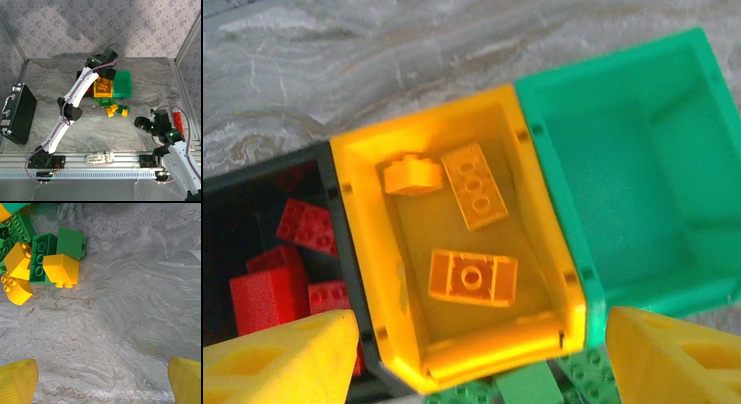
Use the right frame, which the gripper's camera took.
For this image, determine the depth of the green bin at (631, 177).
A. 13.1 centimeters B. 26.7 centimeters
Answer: B
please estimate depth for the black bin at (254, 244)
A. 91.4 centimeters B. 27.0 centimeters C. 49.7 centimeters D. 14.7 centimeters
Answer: B
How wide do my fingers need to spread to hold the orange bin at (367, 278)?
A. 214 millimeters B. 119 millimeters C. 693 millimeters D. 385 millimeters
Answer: B
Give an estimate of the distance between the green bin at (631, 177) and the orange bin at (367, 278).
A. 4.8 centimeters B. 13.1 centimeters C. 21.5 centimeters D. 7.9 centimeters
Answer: C
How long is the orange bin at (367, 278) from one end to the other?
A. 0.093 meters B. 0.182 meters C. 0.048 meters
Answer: B
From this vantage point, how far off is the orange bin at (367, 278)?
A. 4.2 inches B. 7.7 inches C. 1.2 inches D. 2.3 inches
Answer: B
